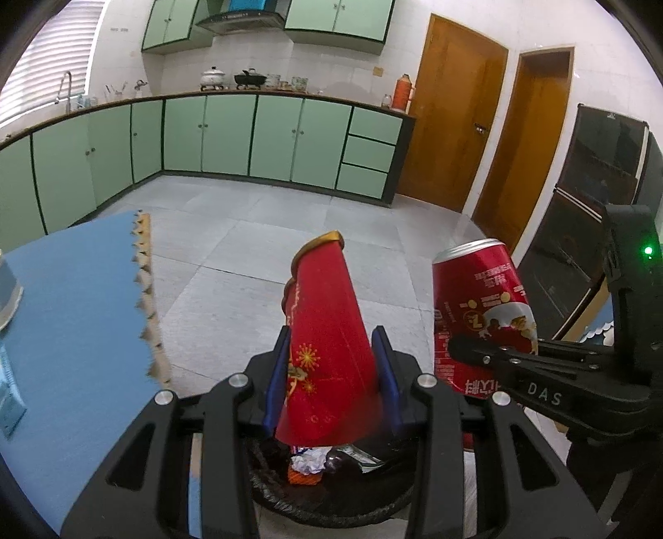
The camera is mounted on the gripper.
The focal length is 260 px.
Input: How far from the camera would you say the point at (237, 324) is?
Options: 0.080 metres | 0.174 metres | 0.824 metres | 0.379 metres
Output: 0.824 metres
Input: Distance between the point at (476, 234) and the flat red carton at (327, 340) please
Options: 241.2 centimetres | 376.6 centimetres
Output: 241.2 centimetres
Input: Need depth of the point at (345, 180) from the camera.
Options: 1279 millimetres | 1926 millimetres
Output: 1926 millimetres
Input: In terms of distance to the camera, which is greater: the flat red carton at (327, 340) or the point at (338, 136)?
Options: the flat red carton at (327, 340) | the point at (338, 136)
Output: the point at (338, 136)
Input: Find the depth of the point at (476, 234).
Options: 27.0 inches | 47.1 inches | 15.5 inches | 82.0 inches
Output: 82.0 inches
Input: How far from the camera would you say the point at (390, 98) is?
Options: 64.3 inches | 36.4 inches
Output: 64.3 inches
